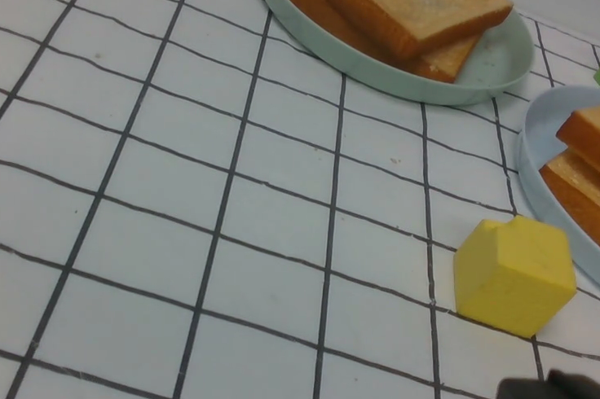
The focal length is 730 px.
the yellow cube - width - 5.2 cm
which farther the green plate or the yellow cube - the green plate
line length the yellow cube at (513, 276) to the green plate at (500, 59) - 23.4 cm
